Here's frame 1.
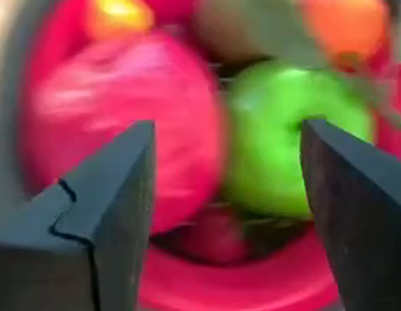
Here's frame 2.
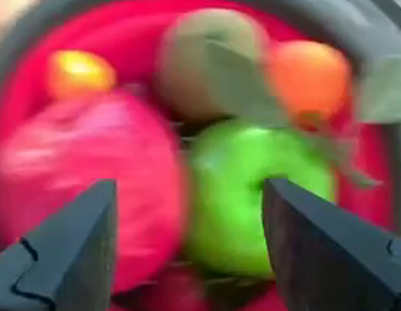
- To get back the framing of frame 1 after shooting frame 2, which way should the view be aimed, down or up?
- Down.
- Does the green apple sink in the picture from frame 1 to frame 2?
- Yes.
